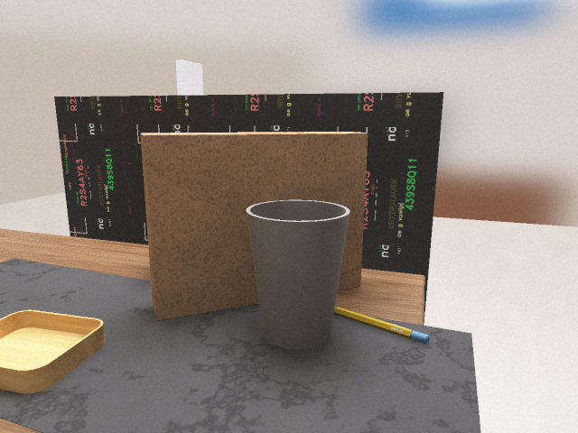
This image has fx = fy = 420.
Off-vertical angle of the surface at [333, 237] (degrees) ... 7
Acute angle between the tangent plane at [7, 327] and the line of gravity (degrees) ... 0
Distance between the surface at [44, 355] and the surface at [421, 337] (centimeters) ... 28.8
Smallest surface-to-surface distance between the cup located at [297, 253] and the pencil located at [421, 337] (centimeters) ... 1.6
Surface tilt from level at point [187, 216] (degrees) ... 90
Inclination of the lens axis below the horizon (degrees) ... 13
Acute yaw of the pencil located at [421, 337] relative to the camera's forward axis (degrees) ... 53
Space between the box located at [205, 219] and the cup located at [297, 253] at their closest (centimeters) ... 2.3
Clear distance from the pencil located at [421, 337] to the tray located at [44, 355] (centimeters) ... 17.0
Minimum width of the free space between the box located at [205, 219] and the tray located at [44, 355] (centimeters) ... 4.6
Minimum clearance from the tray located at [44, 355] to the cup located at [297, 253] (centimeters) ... 12.3
